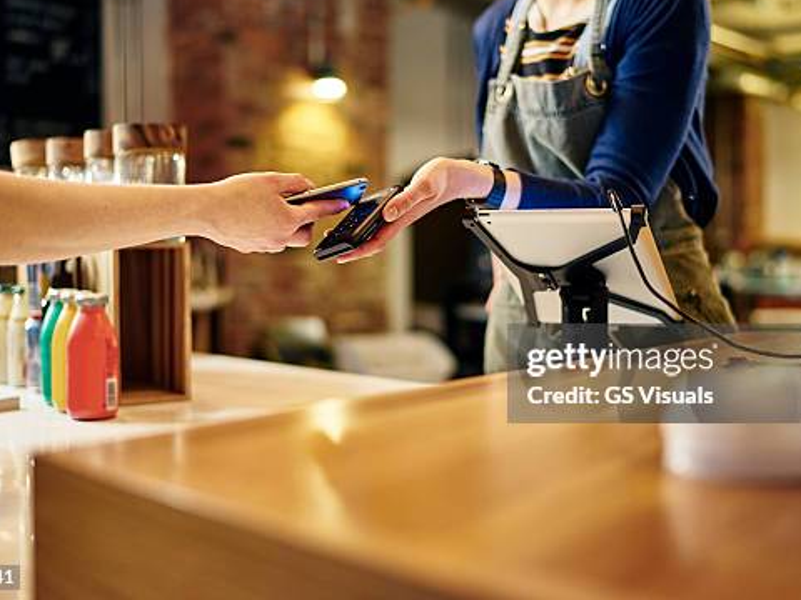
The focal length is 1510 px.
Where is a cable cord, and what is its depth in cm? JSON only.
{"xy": [703, 325], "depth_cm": 154.0}
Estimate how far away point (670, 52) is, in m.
1.905
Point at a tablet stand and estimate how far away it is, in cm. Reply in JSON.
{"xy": [571, 277], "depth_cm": 160.2}
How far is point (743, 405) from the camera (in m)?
1.248
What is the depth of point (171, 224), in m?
1.650
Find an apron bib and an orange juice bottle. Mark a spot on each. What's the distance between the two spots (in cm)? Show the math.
Apron bib: pixel (566, 150), depth ≈ 204.4 cm
Orange juice bottle: pixel (62, 352), depth ≈ 196.6 cm
Gap across the image ≈ 71.8 cm
Depth gap = 204.4 − 196.6 = 7.8 cm
Straight-line distance = √(gap across the image² + depth gap²) = √(71.8² + 7.8²) = 72.2 cm
